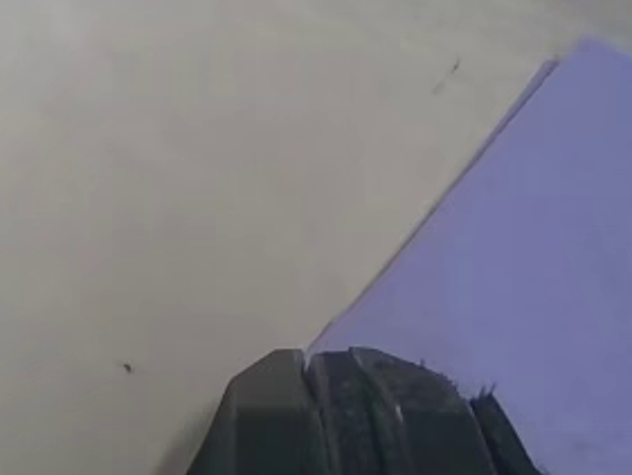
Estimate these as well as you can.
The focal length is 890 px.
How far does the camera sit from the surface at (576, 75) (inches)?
5.6 in
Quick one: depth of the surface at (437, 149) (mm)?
133 mm
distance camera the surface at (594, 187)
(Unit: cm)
12.8 cm
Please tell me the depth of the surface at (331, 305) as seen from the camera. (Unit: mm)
113 mm
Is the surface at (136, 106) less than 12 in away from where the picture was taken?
Yes
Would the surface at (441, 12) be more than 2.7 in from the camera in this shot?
Yes
